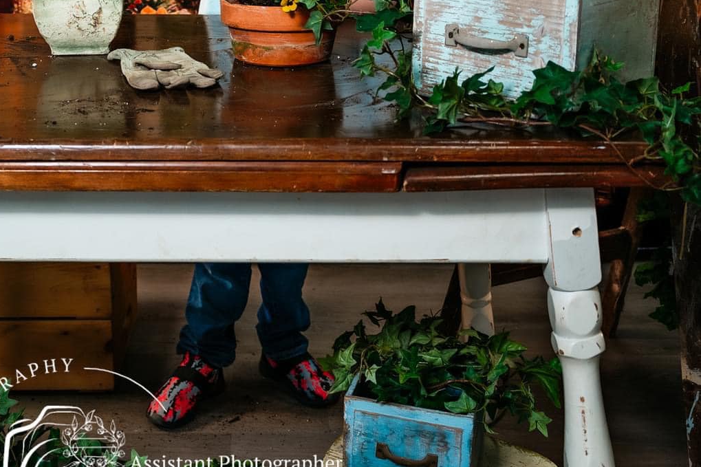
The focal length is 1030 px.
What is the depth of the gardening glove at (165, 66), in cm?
134.5
